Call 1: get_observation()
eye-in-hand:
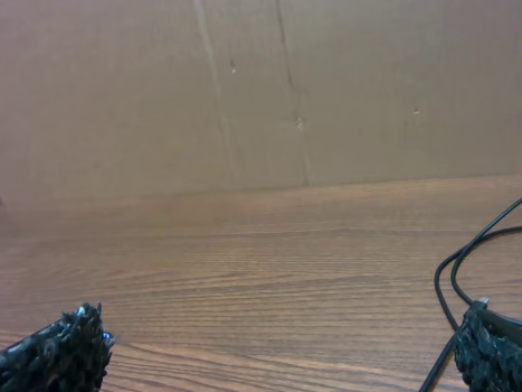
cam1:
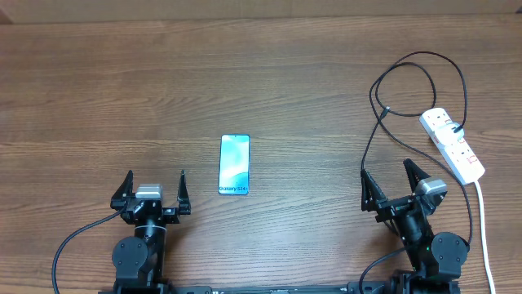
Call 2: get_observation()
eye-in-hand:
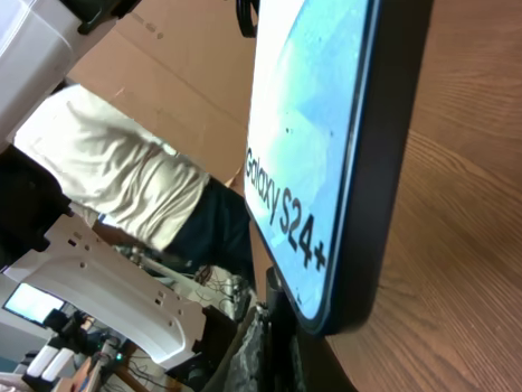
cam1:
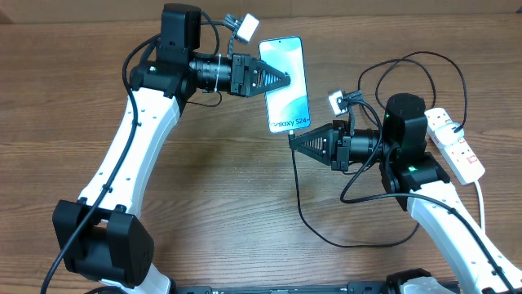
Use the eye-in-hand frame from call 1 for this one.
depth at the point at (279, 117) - 63.1 centimetres
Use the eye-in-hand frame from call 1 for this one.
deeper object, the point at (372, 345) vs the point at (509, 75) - the point at (509, 75)
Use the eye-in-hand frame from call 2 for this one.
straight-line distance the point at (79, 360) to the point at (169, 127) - 162.8 centimetres
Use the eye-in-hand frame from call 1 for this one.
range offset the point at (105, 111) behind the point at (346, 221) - 24.5 centimetres
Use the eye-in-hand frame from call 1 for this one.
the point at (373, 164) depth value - 60.2 centimetres
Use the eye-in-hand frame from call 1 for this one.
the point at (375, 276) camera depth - 39.1 centimetres
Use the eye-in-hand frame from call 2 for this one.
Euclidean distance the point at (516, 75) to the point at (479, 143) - 11.4 centimetres
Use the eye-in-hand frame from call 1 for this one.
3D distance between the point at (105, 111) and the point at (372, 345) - 67.7 centimetres
